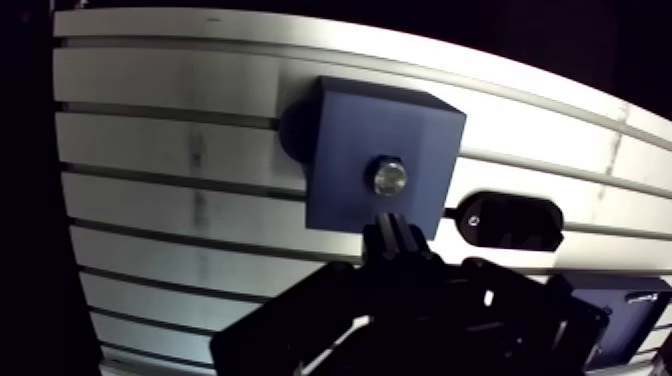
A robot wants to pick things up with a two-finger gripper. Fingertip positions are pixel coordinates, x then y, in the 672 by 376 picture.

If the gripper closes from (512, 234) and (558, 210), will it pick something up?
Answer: No

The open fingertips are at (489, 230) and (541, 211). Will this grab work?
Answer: No

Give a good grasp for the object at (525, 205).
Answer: [[511, 254], [522, 183]]

